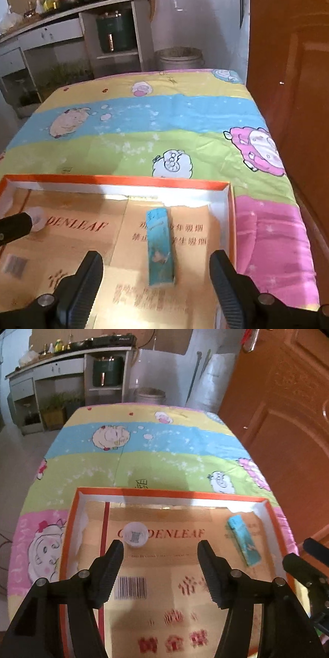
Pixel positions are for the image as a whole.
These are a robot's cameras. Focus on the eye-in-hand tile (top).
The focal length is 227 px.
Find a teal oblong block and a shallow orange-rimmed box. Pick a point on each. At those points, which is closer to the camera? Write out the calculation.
Teal oblong block: pixel (160, 247), depth ≈ 20.3 cm
Shallow orange-rimmed box: pixel (116, 181), depth ≈ 24.3 cm
Depths: 20.3 < 24.3
Closer: teal oblong block
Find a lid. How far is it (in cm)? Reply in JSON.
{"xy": [37, 221], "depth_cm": 24.5}
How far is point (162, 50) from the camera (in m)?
1.38
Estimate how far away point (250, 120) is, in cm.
33.9
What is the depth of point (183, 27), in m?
1.34
